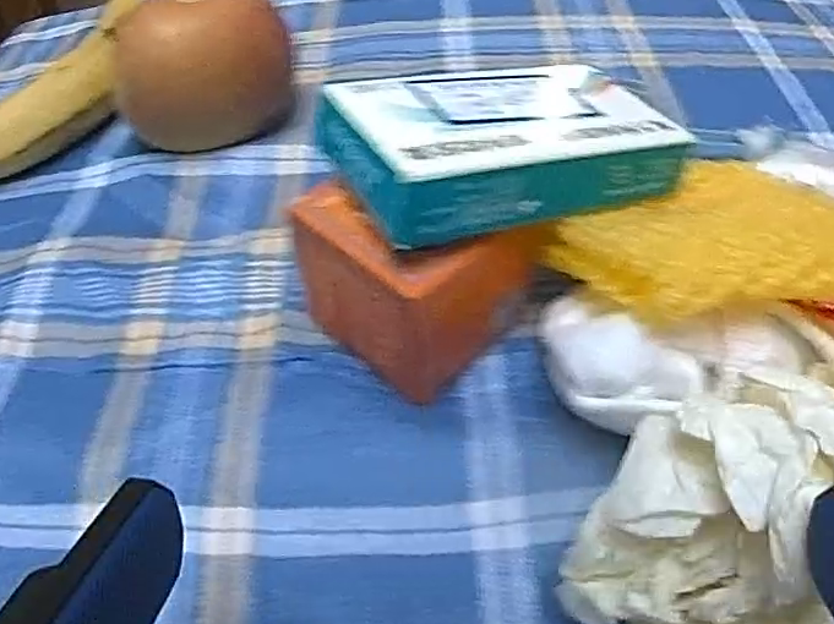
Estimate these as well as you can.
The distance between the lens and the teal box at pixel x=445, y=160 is 162 mm.
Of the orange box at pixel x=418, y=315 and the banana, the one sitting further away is the banana.
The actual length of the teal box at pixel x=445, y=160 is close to 95 mm.
